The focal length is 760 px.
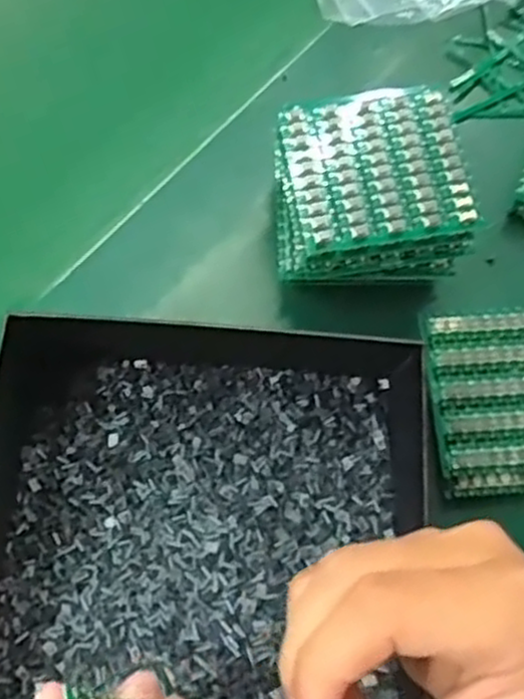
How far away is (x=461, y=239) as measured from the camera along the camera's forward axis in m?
0.38

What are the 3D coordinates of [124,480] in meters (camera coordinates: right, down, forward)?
(-0.063, 0.060, 0.354)

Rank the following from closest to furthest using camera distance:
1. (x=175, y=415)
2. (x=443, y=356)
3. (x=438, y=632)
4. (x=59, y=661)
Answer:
(x=438, y=632) < (x=59, y=661) < (x=175, y=415) < (x=443, y=356)

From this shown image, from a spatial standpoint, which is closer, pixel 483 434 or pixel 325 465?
pixel 325 465

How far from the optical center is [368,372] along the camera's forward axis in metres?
0.38

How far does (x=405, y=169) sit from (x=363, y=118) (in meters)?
0.03

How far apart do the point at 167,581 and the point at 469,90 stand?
35.4cm

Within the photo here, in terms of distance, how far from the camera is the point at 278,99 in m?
0.49

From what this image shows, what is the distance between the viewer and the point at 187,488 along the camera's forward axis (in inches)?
13.87

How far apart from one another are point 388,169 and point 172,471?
7.08 inches

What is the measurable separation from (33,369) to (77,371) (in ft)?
0.07

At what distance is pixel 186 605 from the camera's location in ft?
1.07

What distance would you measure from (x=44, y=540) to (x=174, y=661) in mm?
80

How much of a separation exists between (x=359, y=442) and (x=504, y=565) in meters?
0.16

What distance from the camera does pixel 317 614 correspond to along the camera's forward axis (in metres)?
0.21

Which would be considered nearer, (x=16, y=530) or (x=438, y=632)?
(x=438, y=632)

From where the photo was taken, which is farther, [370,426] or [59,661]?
[370,426]

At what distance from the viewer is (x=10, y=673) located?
332 millimetres

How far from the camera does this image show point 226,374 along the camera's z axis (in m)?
0.37

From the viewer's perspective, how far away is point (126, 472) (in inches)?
14.00

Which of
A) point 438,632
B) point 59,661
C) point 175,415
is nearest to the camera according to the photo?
point 438,632

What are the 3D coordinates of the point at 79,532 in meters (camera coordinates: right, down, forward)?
(-0.082, 0.082, 0.347)

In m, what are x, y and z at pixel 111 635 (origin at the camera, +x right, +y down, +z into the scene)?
(-0.063, 0.120, 0.328)
